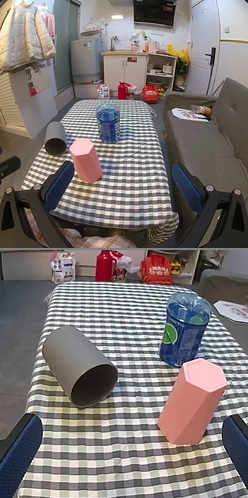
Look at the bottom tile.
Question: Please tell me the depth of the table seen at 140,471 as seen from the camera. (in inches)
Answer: 9.5 inches

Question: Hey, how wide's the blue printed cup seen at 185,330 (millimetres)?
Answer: 62 millimetres

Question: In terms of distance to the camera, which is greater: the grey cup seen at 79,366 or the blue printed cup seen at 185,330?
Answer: The blue printed cup

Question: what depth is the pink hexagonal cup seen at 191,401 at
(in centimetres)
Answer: 23.6 centimetres

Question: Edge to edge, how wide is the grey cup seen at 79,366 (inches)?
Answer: 2.7 inches

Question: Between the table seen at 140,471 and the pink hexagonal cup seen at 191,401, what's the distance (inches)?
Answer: 3.9 inches

